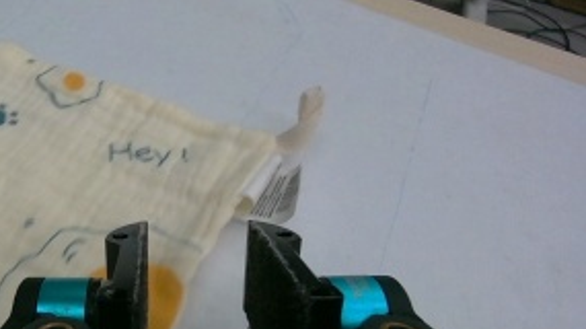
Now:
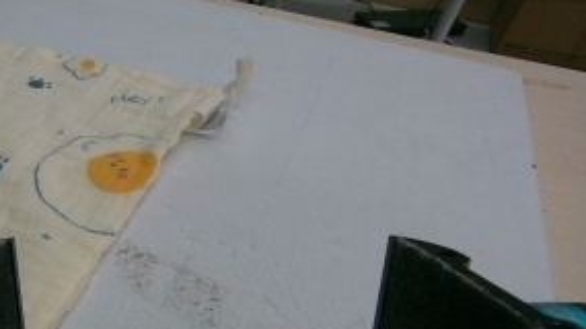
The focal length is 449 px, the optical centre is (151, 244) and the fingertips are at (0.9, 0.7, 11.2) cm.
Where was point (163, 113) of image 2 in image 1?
[190, 186]
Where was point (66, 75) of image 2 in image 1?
[41, 98]
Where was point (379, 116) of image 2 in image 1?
[501, 205]
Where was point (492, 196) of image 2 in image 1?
out of view
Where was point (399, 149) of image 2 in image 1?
[535, 277]
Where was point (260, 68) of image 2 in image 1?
[330, 105]
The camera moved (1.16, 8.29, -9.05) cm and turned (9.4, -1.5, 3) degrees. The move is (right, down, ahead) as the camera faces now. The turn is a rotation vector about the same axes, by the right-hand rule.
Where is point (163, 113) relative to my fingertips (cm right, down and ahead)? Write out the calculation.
In image 1: (190, 186)
Lens distortion: small
Corrected for the turn = (190, 186) rotated by (-9.4, 1.5, -3) degrees = (200, 258)
Disparity in y = 258 - 113 = 145 px
Pixels from centre = 258 - 244 = 14 px
Depth = (focal length * move down - pixels from centre * move ahead) / disparity = (449 * 8.29 - 14 * (-9.05)) / 145 = (3722.21 - (-126.7)) / 145 = 3848.91 / 145 = 26.5 cm
Right of the camera = (x - centre x) * depth / focal length = (163 - 151) * 26.5 / 449 = 0.7 cm
Down from the camera = (y - centre y) * depth / focal length = (113 - 244) * 26.5 / 449 = -7.7 cm
Offset = (right, down, depth) - fingertips = (0.7, -7.7, 26.5) - (0.9, 0.7, 11.2) = (-0.2, -8.4, 15.3) cm
Between the fingers? no
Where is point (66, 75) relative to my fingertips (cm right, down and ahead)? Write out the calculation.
In image 1: (41, 98)
Lens distortion: small
Corrected for the turn = (41, 98) rotated by (-9.4, 1.5, -3) degrees = (52, 182)
Disparity in y = 182 - 75 = 107 px
Pixels from centre = 182 - 244 = -62 px
Depth = (focal length * move down - pixels from centre * move ahead) / disparity = (449 * 8.29 - (-62) * (-9.05)) / 107 = (3722.21 - 561.1) / 107 = 3161.11 / 107 = 29.5 cm
Right of the camera = (x - centre x) * depth / focal length = (66 - 151) * 29.5 / 449 = -5.6 cm
Down from the camera = (y - centre y) * depth / focal length = (75 - 244) * 29.5 / 449 = -11.1 cm
Offset = (right, down, depth) - fingertips = (-5.6, -11.1, 29.5) - (0.9, 0.7, 11.2) = (-6.5, -11.8, 18.3) cm
Between the fingers? no
